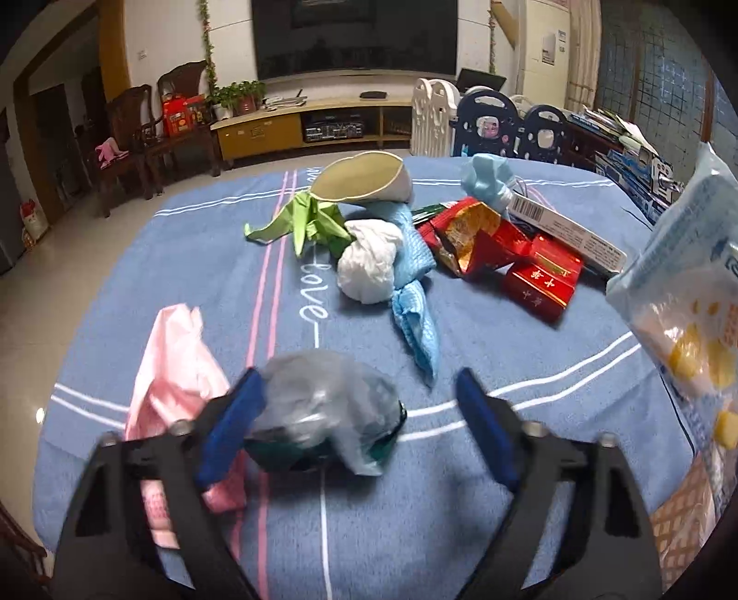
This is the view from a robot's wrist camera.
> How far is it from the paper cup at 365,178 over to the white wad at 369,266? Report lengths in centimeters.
The distance is about 8.5 cm.
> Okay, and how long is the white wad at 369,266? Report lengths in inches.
I make the white wad at 369,266 about 2.3 in.
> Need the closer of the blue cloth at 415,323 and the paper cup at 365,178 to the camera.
The blue cloth.
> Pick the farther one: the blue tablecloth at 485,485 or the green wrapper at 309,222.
The green wrapper, I'd say.
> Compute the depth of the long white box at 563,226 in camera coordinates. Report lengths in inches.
The depth is 8.4 in.
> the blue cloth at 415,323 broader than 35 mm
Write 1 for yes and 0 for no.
0
